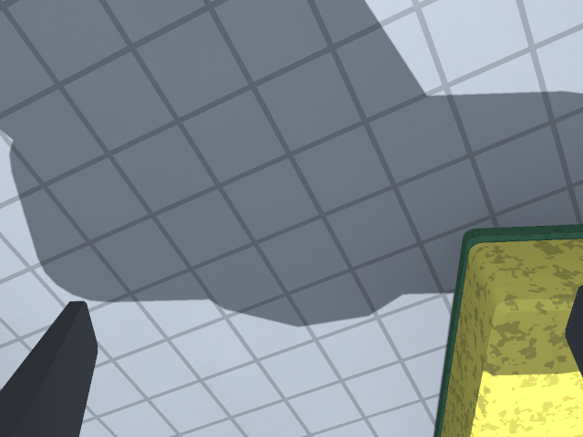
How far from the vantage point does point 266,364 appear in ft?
0.679

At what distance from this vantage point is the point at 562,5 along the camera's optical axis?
14.5cm

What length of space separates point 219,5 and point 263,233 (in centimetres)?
6.4

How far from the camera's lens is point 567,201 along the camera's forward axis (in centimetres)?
17.5

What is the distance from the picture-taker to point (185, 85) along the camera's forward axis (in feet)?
0.502

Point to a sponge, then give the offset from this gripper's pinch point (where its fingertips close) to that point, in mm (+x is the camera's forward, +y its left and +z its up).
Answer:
[526, 322], offset (20, -48, -4)

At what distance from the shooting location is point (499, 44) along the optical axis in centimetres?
15.0

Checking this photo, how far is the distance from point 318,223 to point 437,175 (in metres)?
0.035

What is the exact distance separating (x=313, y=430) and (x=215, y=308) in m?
0.067

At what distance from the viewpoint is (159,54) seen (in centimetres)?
14.8

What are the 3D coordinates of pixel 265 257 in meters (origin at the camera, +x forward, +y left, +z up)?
(0.183, 0.008, -0.011)

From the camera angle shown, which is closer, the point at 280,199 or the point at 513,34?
the point at 513,34

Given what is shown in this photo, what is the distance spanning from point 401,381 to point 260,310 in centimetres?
5.7

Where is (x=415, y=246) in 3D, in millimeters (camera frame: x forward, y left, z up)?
(182, -36, -8)

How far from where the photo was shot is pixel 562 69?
15.4 centimetres

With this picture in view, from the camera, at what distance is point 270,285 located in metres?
0.188
